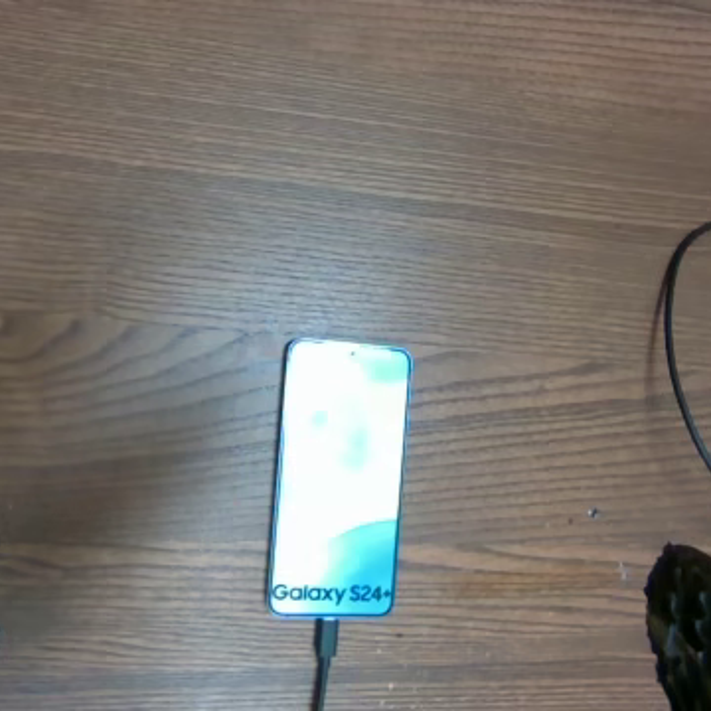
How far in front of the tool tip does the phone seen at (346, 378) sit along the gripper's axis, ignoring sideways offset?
Around 26.0 centimetres.

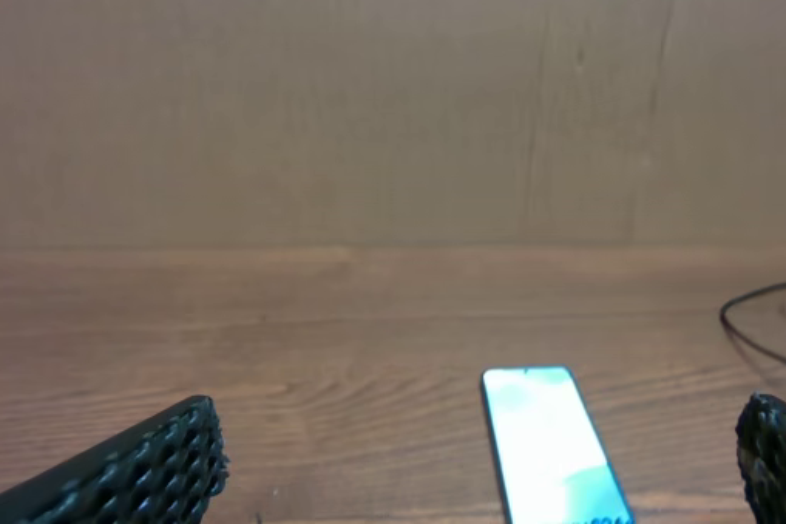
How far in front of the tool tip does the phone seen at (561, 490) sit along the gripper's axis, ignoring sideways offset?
Around 14.6 centimetres.

